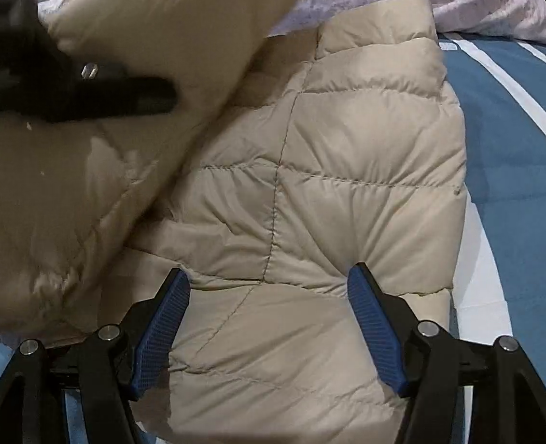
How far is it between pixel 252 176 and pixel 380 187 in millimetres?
54

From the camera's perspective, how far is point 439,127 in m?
0.10

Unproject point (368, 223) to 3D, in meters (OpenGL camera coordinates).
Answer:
(0.037, -0.001, -0.112)

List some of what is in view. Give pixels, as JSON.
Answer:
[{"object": "cream quilted jacket", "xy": [318, 182]}]

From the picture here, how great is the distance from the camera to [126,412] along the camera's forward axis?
5.1 cm

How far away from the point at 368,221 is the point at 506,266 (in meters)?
0.08

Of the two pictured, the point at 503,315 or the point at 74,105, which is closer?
the point at 74,105

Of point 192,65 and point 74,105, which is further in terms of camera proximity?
point 192,65

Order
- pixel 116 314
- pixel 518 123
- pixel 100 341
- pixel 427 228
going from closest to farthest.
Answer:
pixel 100 341 < pixel 427 228 < pixel 116 314 < pixel 518 123

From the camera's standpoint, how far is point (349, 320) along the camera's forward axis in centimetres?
10.9

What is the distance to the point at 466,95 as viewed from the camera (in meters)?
0.20

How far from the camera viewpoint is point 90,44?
2.87 inches

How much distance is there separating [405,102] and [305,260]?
0.08 meters

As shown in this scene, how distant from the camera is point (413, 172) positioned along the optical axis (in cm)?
10.4

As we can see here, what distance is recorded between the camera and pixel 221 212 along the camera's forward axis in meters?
0.13

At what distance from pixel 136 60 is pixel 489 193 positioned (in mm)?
191

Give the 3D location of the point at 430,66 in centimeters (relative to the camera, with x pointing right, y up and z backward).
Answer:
(6.9, 6.6, -10.3)

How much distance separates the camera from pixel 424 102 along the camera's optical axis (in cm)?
10.3
